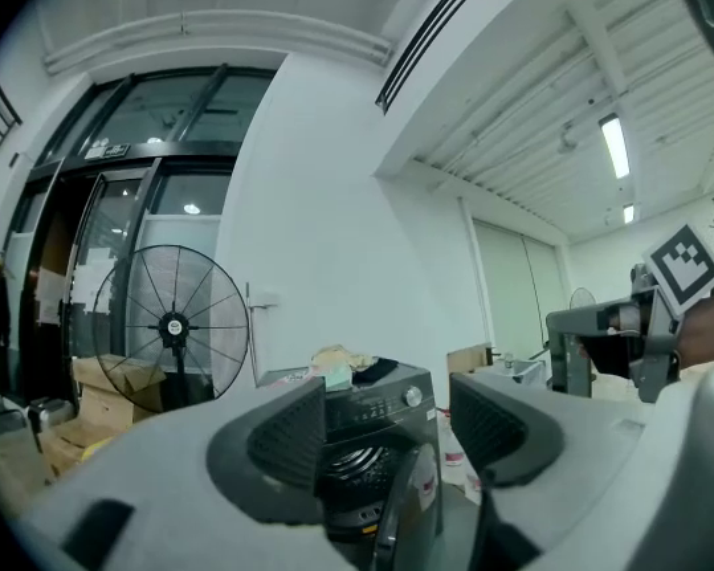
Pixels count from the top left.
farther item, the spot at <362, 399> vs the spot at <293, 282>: the spot at <293, 282>
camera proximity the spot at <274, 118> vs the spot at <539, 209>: the spot at <274, 118>
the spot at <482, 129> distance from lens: 130 cm
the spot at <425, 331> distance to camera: 153 cm
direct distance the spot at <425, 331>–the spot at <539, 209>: 318 cm
